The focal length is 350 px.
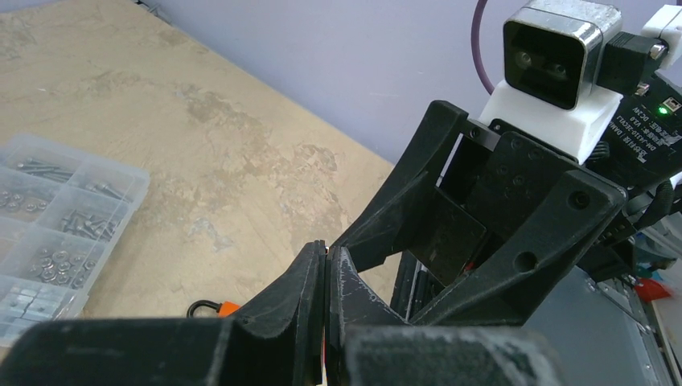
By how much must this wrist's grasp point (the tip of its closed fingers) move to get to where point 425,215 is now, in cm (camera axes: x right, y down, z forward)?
(5.5, -1.2, 5.8)

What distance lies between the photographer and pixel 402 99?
2.221 ft

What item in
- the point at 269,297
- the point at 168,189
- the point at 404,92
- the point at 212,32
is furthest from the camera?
the point at 212,32

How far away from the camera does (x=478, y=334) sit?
3.3 cm

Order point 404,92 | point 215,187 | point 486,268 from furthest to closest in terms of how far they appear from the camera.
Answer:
point 404,92
point 215,187
point 486,268

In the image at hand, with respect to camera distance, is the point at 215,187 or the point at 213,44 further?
the point at 213,44

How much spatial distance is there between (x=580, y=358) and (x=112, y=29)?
100.6cm

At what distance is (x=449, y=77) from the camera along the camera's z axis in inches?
24.56

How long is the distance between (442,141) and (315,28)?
55.2cm

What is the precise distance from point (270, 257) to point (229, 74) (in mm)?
390

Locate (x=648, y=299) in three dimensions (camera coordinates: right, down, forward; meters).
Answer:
(2.150, 0.737, 2.432)

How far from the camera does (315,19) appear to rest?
63.4cm

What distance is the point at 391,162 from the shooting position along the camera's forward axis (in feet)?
2.535

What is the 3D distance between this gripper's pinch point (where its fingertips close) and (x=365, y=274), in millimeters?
384

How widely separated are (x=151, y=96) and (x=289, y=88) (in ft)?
0.930

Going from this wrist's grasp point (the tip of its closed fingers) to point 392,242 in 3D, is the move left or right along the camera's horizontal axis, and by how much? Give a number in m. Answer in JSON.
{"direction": "right", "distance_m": 0.034}

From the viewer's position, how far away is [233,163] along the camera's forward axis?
529mm

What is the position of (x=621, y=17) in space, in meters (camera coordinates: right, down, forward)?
(0.112, -0.073, 0.139)

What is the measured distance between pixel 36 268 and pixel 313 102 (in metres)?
0.551

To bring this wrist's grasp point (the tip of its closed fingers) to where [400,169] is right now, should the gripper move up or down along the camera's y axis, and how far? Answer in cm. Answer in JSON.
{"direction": "up", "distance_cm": 3.9}

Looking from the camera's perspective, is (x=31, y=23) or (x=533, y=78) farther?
(x=31, y=23)

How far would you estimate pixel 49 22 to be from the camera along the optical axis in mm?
533

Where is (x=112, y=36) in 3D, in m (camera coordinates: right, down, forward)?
(-0.394, -0.269, 0.576)

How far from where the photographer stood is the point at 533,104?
17.2 cm

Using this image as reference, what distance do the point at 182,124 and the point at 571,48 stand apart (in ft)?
1.714

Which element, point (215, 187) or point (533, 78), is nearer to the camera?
point (533, 78)

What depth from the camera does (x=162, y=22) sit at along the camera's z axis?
2.156 feet
